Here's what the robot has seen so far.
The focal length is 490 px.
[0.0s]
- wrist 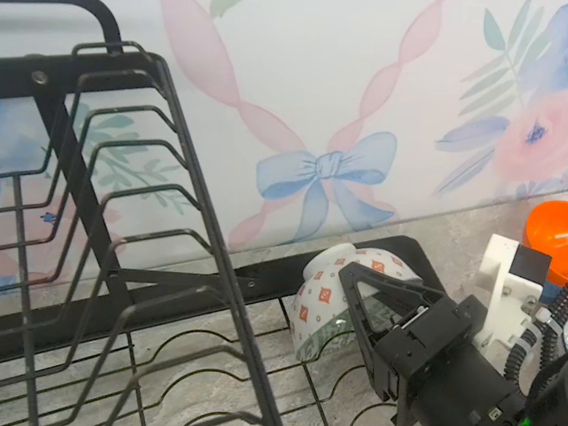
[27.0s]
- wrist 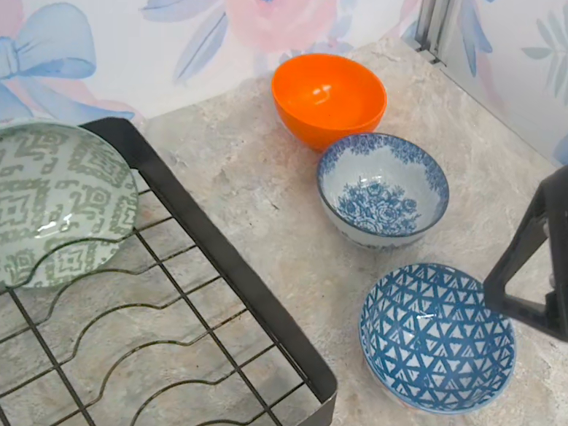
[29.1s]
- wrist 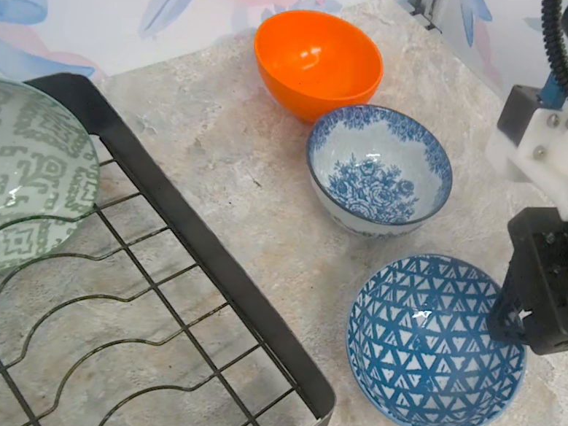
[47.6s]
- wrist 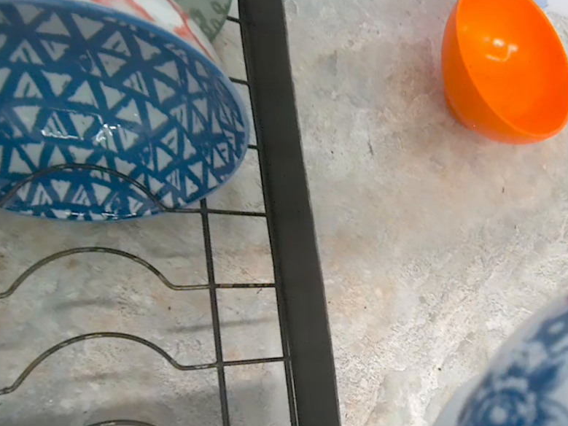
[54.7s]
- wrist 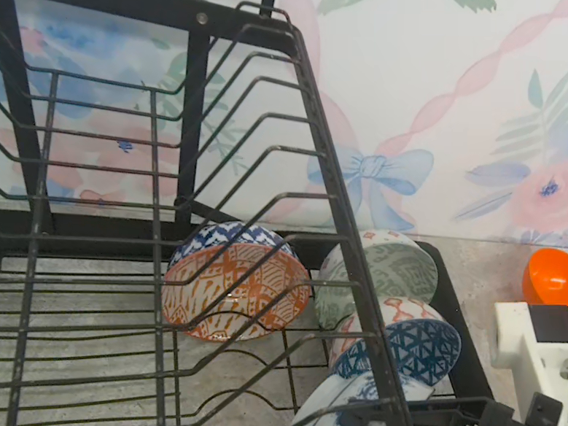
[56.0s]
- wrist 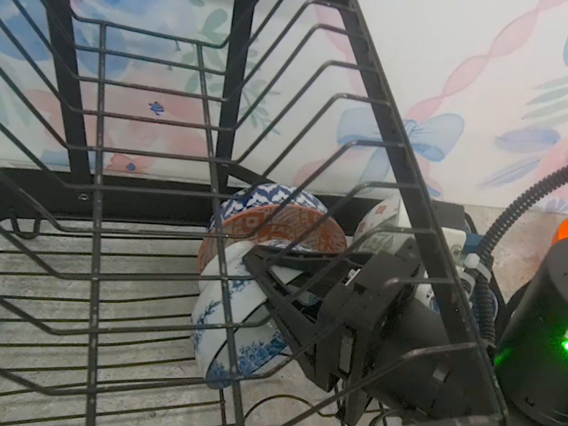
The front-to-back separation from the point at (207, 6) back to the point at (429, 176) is 156 mm.
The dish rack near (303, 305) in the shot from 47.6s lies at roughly 224 mm from the camera.
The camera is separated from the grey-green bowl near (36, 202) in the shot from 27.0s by 423 mm.
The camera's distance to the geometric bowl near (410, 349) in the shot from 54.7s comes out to 366 mm.
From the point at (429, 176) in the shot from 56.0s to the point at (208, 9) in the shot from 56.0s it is 297 mm.
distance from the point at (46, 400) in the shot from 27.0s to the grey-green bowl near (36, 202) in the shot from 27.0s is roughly 149 mm
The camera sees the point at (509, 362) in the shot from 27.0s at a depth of 314 mm.
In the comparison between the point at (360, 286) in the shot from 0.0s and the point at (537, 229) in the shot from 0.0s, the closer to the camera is the point at (360, 286) in the shot from 0.0s.
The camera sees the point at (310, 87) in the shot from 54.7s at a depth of 284 mm.
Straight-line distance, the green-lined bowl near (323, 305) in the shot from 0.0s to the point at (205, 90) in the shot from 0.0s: 182 mm.
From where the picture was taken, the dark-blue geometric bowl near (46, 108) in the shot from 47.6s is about 248 mm away.
